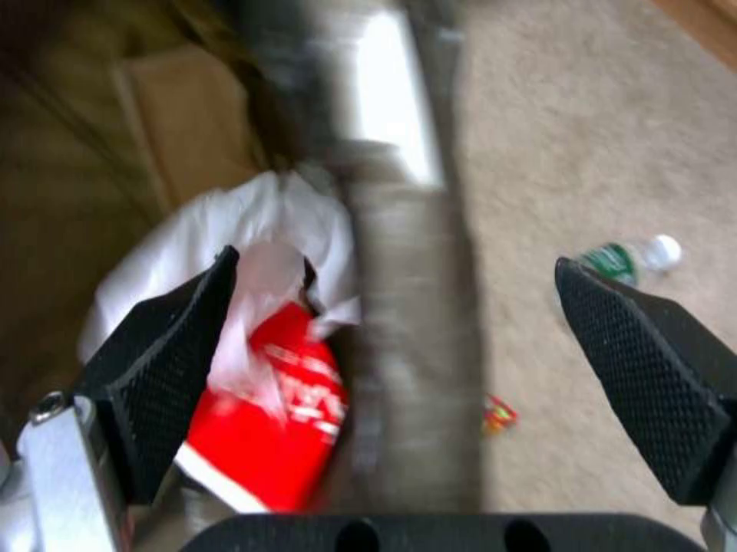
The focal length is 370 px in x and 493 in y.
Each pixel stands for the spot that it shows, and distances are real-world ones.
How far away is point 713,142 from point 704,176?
0.199 feet

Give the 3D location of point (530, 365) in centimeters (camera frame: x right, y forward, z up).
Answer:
(18.1, 42.3, -7.6)

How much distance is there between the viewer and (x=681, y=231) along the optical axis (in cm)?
49.4

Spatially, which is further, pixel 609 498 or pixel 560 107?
pixel 560 107

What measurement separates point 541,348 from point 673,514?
0.561 feet

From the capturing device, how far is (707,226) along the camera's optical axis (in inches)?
19.57

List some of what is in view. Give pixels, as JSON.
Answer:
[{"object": "tan paper bag", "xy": [184, 122]}, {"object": "small bottle", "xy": [630, 259]}]

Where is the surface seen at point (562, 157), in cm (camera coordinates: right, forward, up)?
(28.1, 54.5, 13.1)

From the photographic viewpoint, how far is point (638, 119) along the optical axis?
573 millimetres

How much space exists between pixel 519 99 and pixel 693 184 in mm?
257

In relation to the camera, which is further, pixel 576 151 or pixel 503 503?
pixel 576 151

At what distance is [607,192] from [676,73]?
10.16 inches

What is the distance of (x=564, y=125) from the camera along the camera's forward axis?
570mm

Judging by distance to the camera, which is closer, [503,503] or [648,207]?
[503,503]

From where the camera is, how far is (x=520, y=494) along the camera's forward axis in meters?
0.37

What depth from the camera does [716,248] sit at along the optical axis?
483 millimetres

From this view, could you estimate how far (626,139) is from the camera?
0.56 meters

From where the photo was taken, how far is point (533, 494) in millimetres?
372
